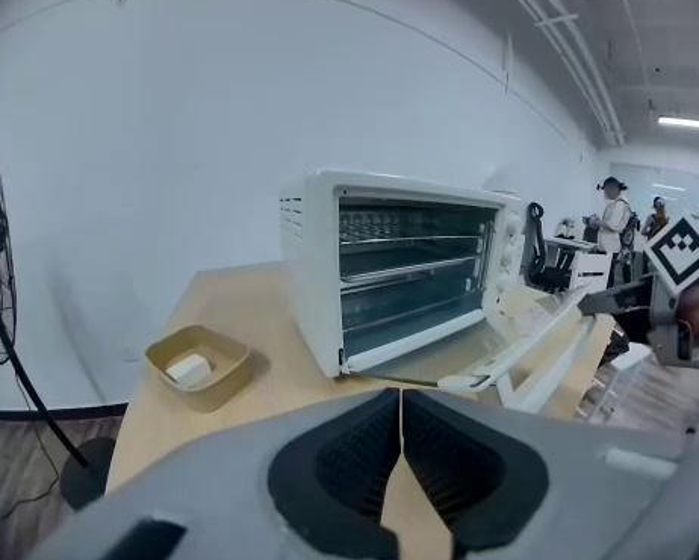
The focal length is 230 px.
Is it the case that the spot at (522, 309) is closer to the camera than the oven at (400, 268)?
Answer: nope
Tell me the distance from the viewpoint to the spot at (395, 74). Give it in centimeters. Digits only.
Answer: 103.1
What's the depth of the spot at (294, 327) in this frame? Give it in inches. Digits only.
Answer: 18.4
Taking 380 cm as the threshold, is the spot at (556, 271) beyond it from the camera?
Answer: nope
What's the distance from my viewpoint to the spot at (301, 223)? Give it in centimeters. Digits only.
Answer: 27.5
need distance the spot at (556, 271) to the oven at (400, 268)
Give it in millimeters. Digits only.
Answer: 2452
